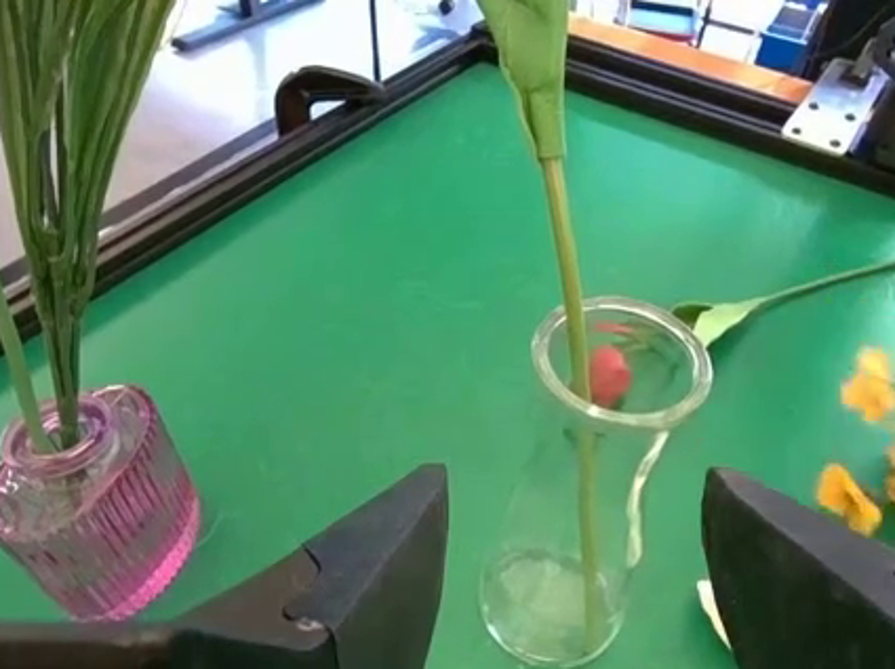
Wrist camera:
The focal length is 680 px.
Would you say the small pink vase located at (89, 514) sits to the left of the claw? Answer yes or no.
Yes.
To place the stem located at (24, 398) at the small pink vase located at (89, 514), would a person move it down or up in the picture?
Down.
Could you check whether the gripper is right or left of the stem located at (24, 398) in this image?
Right.
